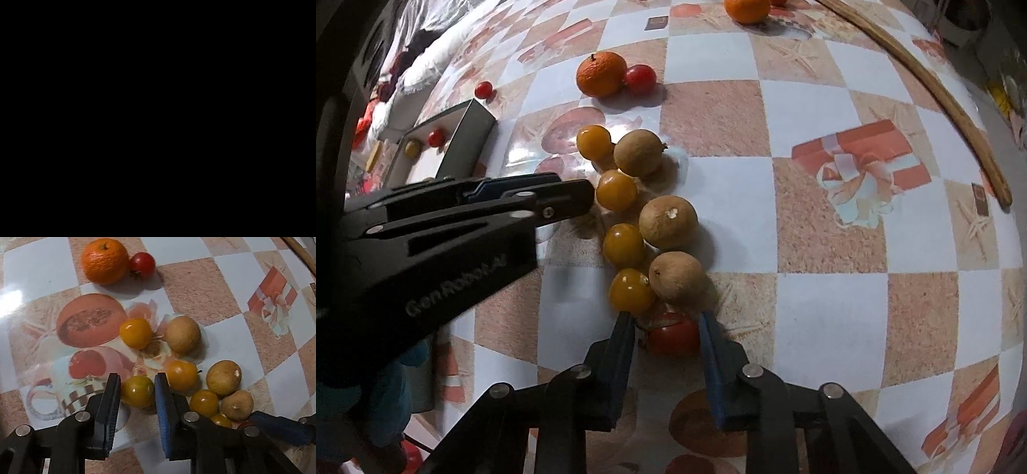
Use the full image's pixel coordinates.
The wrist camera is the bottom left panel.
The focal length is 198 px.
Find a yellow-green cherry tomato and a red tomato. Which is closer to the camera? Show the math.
Yellow-green cherry tomato: pixel (137, 391), depth ≈ 11.4 cm
Red tomato: pixel (142, 264), depth ≈ 14.4 cm
Compare the depths: 11.4 < 14.4
Closer to the camera: yellow-green cherry tomato
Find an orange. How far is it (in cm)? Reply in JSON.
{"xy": [105, 261], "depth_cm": 12.8}
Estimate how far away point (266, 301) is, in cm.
17.7
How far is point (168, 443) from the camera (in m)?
0.068
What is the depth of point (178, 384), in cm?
12.8
